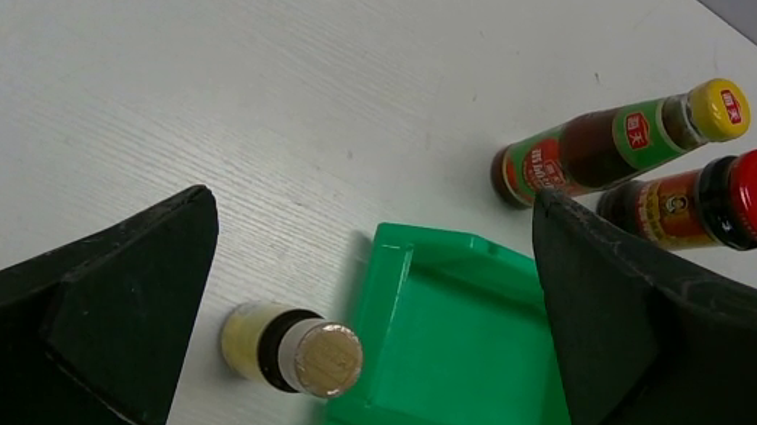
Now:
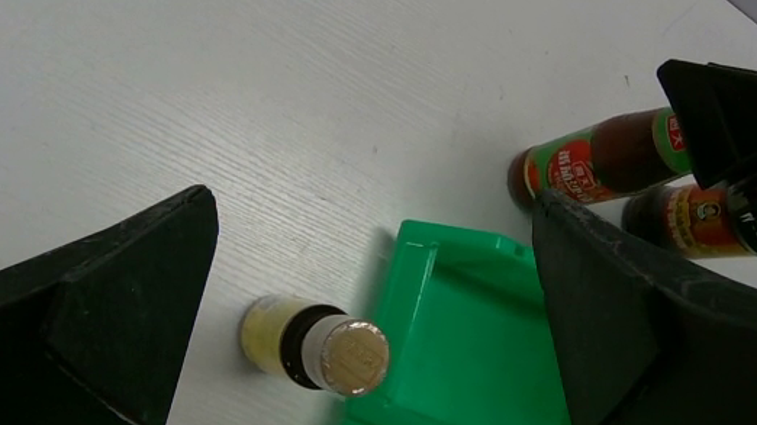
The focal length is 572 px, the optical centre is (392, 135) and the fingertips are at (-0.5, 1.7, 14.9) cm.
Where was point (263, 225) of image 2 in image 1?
[240, 233]
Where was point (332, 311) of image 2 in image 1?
[307, 315]
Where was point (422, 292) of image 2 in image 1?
[399, 293]
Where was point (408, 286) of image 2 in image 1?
[385, 288]
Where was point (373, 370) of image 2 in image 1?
[347, 371]
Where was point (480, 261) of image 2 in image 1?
[456, 261]
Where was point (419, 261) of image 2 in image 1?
[396, 263]
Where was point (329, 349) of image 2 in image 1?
[303, 353]
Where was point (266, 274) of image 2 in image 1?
[244, 281]
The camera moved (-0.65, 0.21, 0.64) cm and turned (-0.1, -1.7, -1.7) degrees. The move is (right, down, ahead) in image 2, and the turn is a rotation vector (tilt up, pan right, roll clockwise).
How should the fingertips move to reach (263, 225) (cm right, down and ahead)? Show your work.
In image 1: (240, 233)
Lens distortion: small
With the camera's turn undone = (240, 233) rotated by (0.1, 1.7, 1.7) degrees = (255, 227)
Parallax in x = 255 - 263 = -8 px, too small to triangulate
Estimated depth ~ 35.6 cm
Right of the camera = (x - centre x) * depth / focal length = (263 - 392) * 35.6 / 572 = -8.0 cm
Down from the camera = (y - centre y) * depth / focal length = (225 - 135) * 35.6 / 572 = 5.6 cm
From the fingertips = (right, down, depth) - fingertips = (-8.0, 5.6, 35.6) - (-0.5, 1.7, 14.9) = (-7.5, 3.9, 20.7) cm
Between the fingers? no
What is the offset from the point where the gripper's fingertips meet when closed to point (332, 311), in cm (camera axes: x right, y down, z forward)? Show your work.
In image 1: (307, 315)
Lens distortion: small, but the shift is too small to rely on once the turn is undone
Estimated depth ~ 24.9 cm
Right of the camera = (x - centre x) * depth / focal length = (332 - 392) * 24.9 / 572 = -2.6 cm
Down from the camera = (y - centre y) * depth / focal length = (311 - 135) * 24.9 / 572 = 7.7 cm
From the fingertips = (right, down, depth) - fingertips = (-2.6, 7.7, 24.9) - (-0.5, 1.7, 14.9) = (-2.1, 6.0, 10.0) cm
Between the fingers? no
